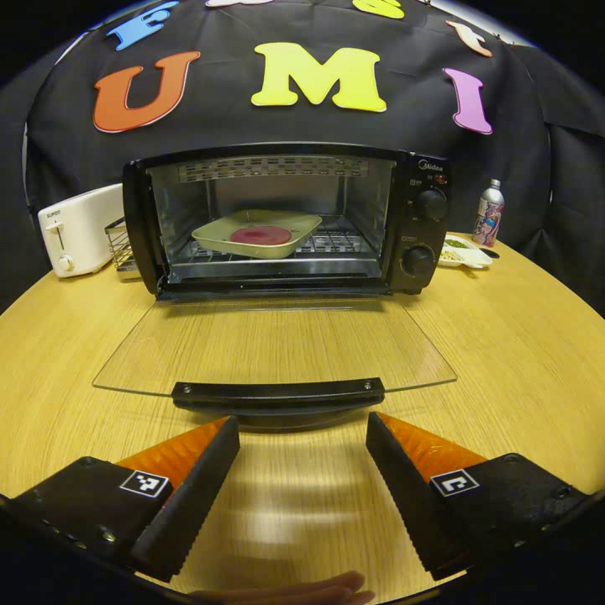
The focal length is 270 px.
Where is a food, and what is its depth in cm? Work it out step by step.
Pixel: (265, 236)
Endpoints: (230, 235), (290, 235)
Apparent span = 290 - 230 = 60 px
Real span ≈ 7.6 cm
Depth = focal length · real span / apparent span = 270 · 7.6 / 60 = 34.2 cm
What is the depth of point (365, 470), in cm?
14.1
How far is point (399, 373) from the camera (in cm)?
21.2
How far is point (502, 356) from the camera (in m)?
0.218
